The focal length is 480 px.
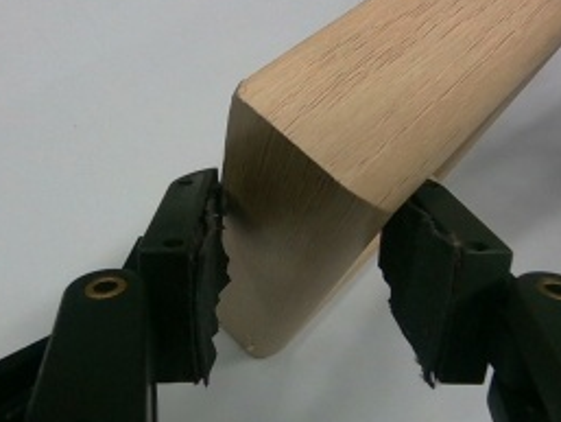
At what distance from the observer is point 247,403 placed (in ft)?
0.539

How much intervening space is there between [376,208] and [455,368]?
0.028 meters

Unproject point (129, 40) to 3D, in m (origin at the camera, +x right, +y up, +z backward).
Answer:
(-0.084, 0.095, -0.257)

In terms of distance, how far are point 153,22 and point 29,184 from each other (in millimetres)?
121

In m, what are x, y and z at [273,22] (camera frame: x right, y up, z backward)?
(-0.004, 0.110, -0.274)

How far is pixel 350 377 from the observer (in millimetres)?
172

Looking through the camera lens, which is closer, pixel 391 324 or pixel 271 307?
pixel 271 307

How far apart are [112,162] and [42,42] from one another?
0.097m

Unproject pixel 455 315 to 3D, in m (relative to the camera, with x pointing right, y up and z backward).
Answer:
(0.026, -0.016, -0.072)

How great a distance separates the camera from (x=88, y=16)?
26.5 centimetres

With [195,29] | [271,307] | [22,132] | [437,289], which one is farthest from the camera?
[195,29]

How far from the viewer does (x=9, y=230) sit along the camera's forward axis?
0.626 ft

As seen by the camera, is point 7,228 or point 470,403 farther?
point 7,228

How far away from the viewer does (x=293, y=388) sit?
16.8 centimetres

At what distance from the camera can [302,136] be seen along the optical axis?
0.076 meters

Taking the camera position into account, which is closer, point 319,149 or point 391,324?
point 319,149

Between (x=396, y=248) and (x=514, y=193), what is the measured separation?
158mm

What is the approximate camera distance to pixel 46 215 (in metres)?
0.196

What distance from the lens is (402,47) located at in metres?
0.084

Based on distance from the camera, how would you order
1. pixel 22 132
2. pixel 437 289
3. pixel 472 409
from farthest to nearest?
pixel 22 132, pixel 472 409, pixel 437 289

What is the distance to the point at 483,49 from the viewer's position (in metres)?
0.087

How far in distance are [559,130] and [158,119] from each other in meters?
0.203

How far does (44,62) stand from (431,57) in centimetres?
22.7
